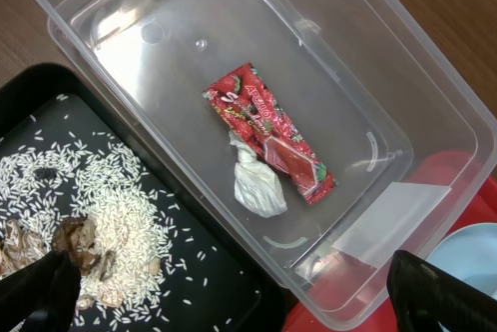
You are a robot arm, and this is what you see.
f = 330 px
* **axial distance tip to the black tray near column 249, row 302:** 124 mm
* **Aim at the black tray near column 249, row 302 image vertical direction:** Down
* **the red tray near column 494, row 207 vs the red snack wrapper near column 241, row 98 gripper proximity:** The red snack wrapper
* **the black tray near column 249, row 302 L/R of the fingertips:** Right
